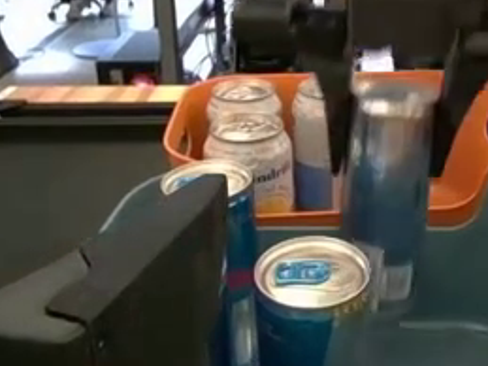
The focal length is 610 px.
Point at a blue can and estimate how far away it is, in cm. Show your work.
Pixel: (313, 270)
Edges: (259, 310), (368, 310)
Size in the image = 368 − 259 = 109 px
Real size ≈ 4.8 cm
Depth = focal length × real size ÷ size in the image = 610 × 4.8 ÷ 109 = 26.9 cm
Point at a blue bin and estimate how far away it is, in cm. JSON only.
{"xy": [471, 361], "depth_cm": 40.3}
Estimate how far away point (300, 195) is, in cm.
52.5
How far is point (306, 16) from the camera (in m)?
0.321
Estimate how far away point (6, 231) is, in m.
0.560
